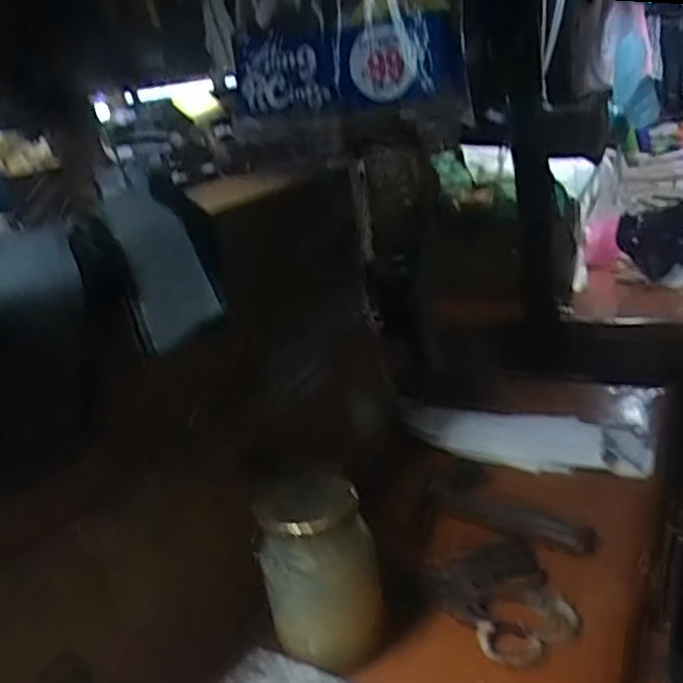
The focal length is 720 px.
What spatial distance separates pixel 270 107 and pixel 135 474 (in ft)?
1.789

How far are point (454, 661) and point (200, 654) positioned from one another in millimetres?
177

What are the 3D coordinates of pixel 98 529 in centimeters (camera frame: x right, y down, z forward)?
(-15.1, 11.7, 44.6)

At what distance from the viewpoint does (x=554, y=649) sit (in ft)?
1.612

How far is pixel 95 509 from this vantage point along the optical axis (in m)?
0.442

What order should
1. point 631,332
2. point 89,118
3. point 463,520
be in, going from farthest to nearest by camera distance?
point 89,118
point 631,332
point 463,520

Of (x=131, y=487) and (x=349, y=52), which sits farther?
(x=349, y=52)

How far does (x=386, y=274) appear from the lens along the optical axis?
907mm

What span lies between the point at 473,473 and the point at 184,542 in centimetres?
32.0

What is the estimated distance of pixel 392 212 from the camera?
0.858 metres

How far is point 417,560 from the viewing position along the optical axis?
57.3 centimetres

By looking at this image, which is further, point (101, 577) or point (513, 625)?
point (513, 625)

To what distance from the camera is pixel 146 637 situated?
1.581 ft

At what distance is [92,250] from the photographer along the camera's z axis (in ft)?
1.400

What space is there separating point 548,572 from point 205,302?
1.109 feet

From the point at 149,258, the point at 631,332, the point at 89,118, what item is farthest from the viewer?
the point at 89,118

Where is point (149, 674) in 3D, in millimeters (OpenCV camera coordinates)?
(-128, 222, 478)

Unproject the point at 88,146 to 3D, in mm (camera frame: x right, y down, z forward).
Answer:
(-752, -578, 2142)

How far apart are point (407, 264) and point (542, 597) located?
0.476m

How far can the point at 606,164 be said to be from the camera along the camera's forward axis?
1632 millimetres

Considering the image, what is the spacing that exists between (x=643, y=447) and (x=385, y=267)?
14.46 inches

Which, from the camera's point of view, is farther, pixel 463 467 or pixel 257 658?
pixel 463 467

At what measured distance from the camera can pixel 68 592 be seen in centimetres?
43.3
